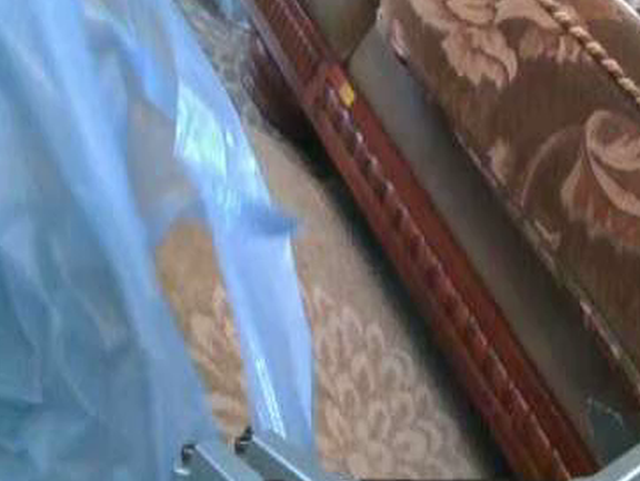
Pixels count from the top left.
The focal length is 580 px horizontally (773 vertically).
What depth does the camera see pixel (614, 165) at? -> About 22 inches from the camera.
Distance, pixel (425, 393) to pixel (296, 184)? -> approx 13 inches
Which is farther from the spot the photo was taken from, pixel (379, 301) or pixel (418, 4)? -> Probably pixel (379, 301).
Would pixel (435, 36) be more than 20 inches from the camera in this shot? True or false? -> True
